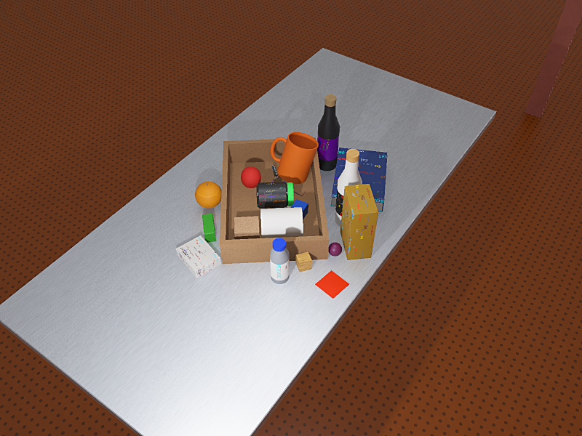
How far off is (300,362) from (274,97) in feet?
3.147

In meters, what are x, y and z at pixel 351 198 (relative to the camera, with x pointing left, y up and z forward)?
(-0.139, 0.045, 1.309)

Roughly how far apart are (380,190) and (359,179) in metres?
0.165

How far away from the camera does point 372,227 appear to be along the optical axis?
1315mm

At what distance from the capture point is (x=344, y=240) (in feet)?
4.627

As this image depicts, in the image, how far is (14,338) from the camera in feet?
7.049

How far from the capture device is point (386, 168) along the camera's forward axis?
63.89 inches

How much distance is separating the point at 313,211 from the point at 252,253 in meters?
0.233

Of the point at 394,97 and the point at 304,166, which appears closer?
the point at 304,166

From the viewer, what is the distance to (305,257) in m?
1.361

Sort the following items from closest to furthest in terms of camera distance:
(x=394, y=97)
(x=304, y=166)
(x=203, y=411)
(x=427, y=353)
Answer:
1. (x=203, y=411)
2. (x=304, y=166)
3. (x=394, y=97)
4. (x=427, y=353)

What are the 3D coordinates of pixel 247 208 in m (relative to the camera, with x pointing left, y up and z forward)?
(0.116, 0.026, 1.514)

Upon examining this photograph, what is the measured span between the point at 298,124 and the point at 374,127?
23.5 centimetres

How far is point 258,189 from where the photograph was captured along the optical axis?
146.6 cm

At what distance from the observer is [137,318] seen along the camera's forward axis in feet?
4.215

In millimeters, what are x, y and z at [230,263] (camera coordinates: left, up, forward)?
(149, -112, 1390)

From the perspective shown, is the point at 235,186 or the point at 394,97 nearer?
the point at 235,186

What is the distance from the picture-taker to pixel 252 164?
163.2 centimetres

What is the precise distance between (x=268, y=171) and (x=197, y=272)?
16.02 inches

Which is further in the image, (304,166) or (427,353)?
(427,353)

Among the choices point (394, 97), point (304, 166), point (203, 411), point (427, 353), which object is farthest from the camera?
point (427, 353)

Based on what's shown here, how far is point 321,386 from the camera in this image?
2.016 metres

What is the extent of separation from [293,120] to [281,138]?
263 millimetres
